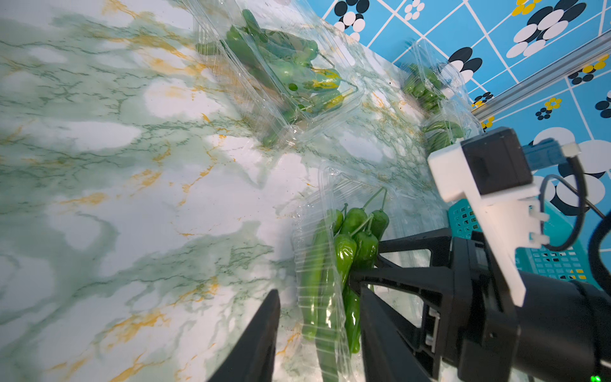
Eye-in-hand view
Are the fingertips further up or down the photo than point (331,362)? Up
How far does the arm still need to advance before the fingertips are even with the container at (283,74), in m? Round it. 0.16
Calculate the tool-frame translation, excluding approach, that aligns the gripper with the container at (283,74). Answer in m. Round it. 0.03 left, 0.08 up
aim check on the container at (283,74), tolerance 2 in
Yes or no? No
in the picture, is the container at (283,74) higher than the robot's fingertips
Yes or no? Yes
